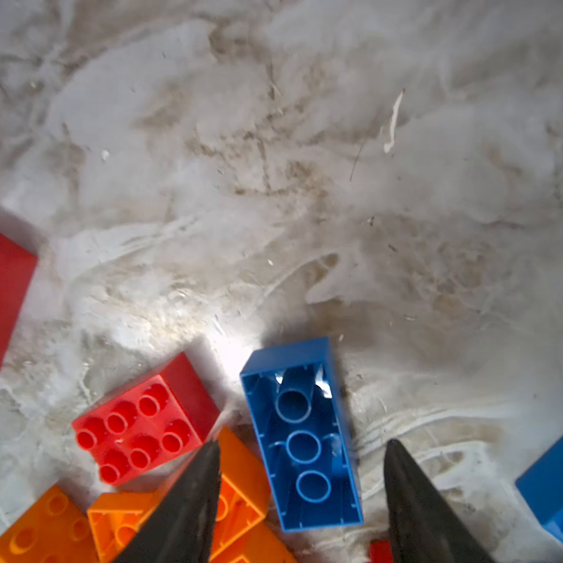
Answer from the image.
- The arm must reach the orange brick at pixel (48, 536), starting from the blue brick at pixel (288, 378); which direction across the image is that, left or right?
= left
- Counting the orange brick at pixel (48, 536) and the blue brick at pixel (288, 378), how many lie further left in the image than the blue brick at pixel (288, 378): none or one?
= one
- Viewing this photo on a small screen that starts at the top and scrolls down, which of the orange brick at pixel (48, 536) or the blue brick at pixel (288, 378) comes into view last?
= the orange brick
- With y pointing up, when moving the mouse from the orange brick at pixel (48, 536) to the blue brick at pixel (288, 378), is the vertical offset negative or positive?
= positive
